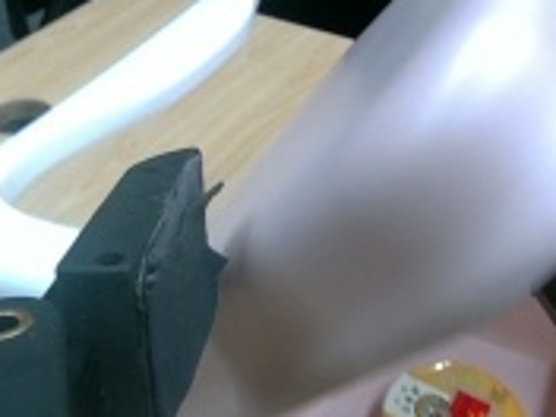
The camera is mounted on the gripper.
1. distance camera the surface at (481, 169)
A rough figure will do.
0.08 m.
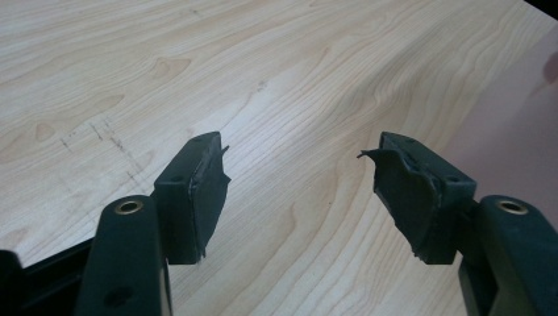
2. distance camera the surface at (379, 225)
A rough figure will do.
0.21 m.
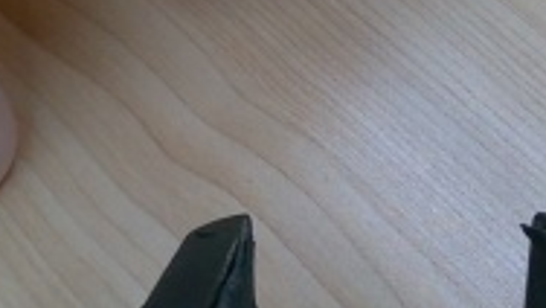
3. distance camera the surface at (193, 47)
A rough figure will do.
0.19 m.
